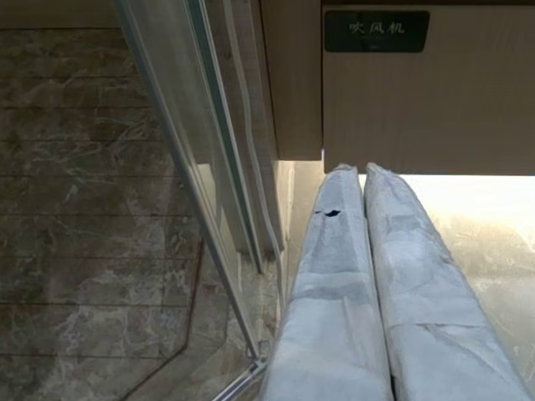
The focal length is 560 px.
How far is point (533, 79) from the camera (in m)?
0.578
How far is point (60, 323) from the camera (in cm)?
76.1
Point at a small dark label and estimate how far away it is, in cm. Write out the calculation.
Pixel: (359, 30)
Endpoints: (325, 31), (427, 31)
Span in the image = 427 - 325 = 102 px
Physical span ≈ 9.7 cm
Distance = focal length × physical span / span in the image = 560 × 9.7 / 102 = 53.3 cm
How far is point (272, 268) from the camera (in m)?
0.771
